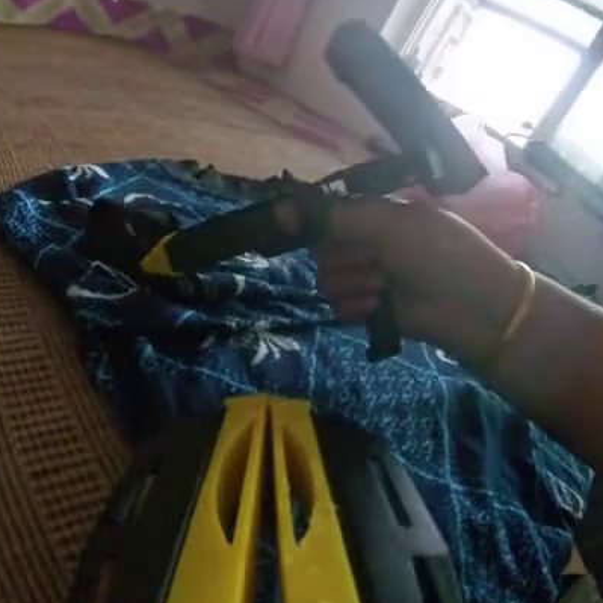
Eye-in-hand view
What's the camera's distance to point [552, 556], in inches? 13.1
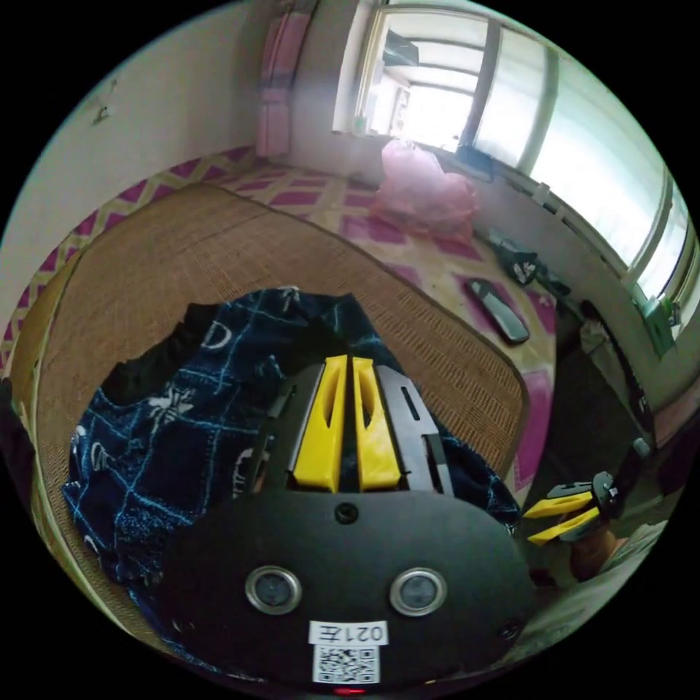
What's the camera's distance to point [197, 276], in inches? 17.2
